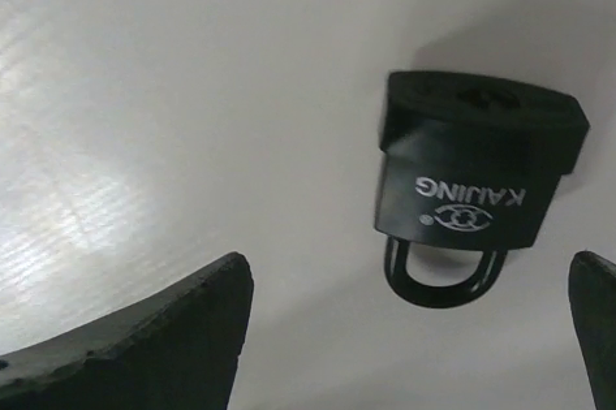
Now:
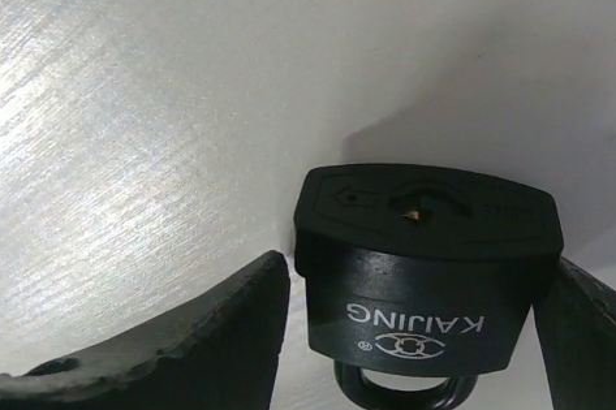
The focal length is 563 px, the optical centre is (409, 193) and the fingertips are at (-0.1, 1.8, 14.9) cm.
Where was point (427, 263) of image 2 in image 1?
[487, 133]
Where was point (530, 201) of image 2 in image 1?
[561, 101]
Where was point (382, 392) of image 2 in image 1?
[418, 287]
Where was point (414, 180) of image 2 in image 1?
[475, 82]
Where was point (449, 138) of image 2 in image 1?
[499, 52]
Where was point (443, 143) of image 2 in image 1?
[494, 56]
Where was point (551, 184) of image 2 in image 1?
[576, 89]
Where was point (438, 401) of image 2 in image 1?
[472, 287]
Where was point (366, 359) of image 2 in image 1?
[424, 235]
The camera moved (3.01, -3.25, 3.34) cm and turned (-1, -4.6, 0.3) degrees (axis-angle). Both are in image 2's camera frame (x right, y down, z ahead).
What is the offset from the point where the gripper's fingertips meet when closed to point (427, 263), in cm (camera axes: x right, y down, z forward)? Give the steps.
Same point in image 1: (487, 133)
Lens distortion: small
With the camera's turn undone = (487, 133) rotated by (1, 4.6, -0.3) degrees = (534, 122)
Disparity in y = 122 − 263 = -141 px
Pixels from centre = 122 − 193 = -71 px
Depth = (focal length × move down − pixels from centre × move ahead) ÷ disparity = (563 × (-3.25) − (-71) × 3.34) ÷ (-141) = (-1829.75 − (-237.14)) ÷ (-141) = -1592.61 ÷ (-141) = 11.3 cm
Right of the camera = (x − centre x) × depth ÷ focal length = (427 − 409) × 11.3 ÷ 563 = 0.4 cm
Down from the camera = (y − centre y) × depth ÷ focal length = (263 − 193) × 11.3 ÷ 563 = 1.4 cm
From the fingertips = (right, down, depth) − fingertips = (0.4, 1.4, 11.3) − (-0.1, 1.8, 14.9) = (0.5, -0.4, -3.6) cm
Would the fingertips close on that exact spot? no
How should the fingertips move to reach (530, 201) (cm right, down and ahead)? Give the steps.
Same point in image 1: (561, 101)
Lens distortion: small
With the camera's turn undone = (561, 101) rotated by (1, 4.6, -0.3) degrees = (611, 87)
Disparity in y = 87 − 201 = -114 px
Pixels from centre = 87 − 193 = -106 px
Depth = (focal length × move down − pixels from centre × move ahead) ÷ disparity = (563 × (-3.25) − (-106) × 3.34) ÷ (-114) = (-1829.75 − (-354.04)) ÷ (-114) = -1475.71 ÷ (-114) = 12.9 cm
Right of the camera = (x − centre x) × depth ÷ focal length = (530 − 409) × 12.9 ÷ 563 = 2.8 cm
Down from the camera = (y − centre y) × depth ÷ focal length = (201 − 193) × 12.9 ÷ 563 = 0.2 cm
From the fingertips = (right, down, depth) − fingertips = (2.8, 0.2, 12.9) − (-0.1, 1.8, 14.9) = (2.9, -1.6, -2.0) cm
Would the fingertips close on that exact spot? no
